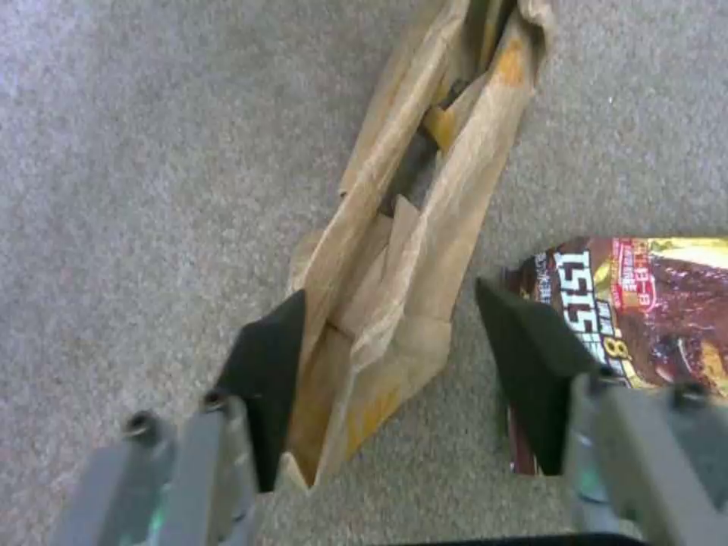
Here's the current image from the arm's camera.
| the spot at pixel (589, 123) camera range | 0.190 m |
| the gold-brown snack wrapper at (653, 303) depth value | 0.160 m |
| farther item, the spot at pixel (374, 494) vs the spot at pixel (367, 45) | the spot at pixel (367, 45) |
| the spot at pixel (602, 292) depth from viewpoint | 0.163 m |
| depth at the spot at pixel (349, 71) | 0.203 m |
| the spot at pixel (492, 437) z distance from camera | 0.165 m |
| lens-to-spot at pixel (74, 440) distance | 0.172 m |
